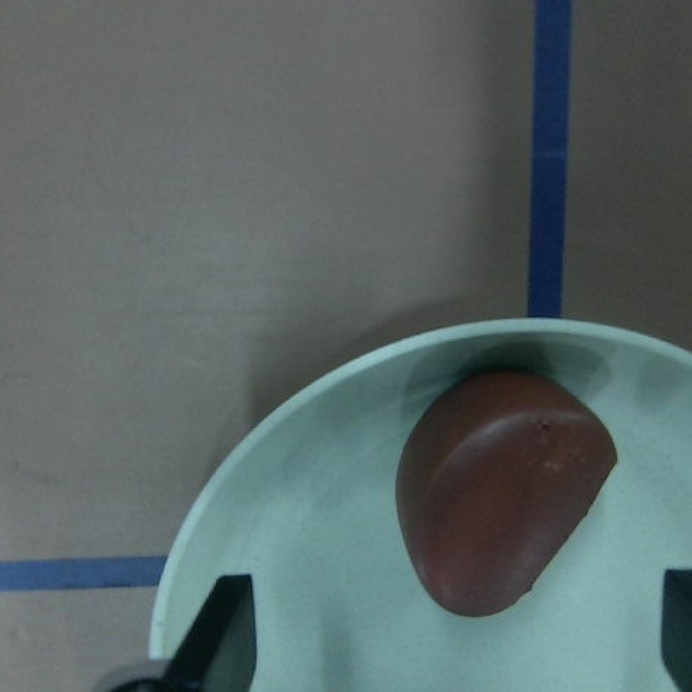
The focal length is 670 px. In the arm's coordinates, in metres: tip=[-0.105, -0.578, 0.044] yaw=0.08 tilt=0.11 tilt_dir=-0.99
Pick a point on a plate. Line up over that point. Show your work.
Plate: at (312, 506)
Going straight down, the gripper lands at: (452, 583)
Gap right in the picture ≈ -0.037 m
Gap up in the picture ≈ 0.005 m
Picture right, in the arm's axes = (cos(yaw), sin(yaw)) = (cos(0.08), sin(0.08)) = (0.997, 0.080)
Picture up, in the arm's axes = (-sin(yaw), cos(yaw)) = (-0.080, 0.997)
Move = gap right · picture right + gap up · picture up = -0.037 · (0.997, 0.080) + 0.005 · (-0.080, 0.997) = (-0.037, 0.002) m
Goal = tip + move = (-0.105, -0.578) + (-0.037, 0.002) = (-0.142, -0.576) m
Distance to move = √((-0.037)² + 0.002²) = 0.037 m
Lined up to begin with (within 0.02 m)? 0.037 ≥ 0.02, so no
